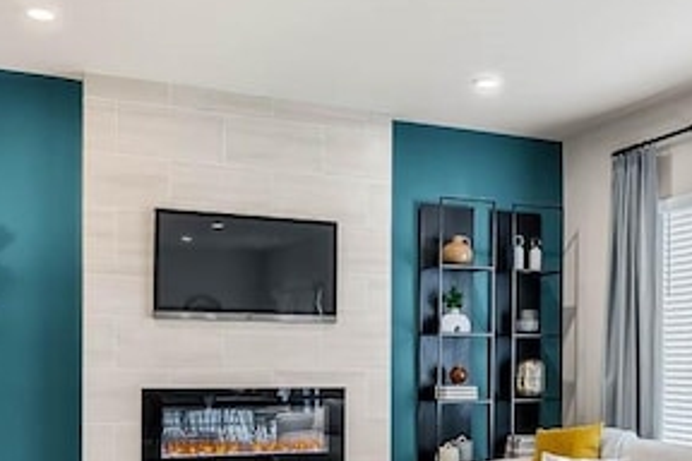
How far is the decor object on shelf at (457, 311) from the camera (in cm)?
613.7
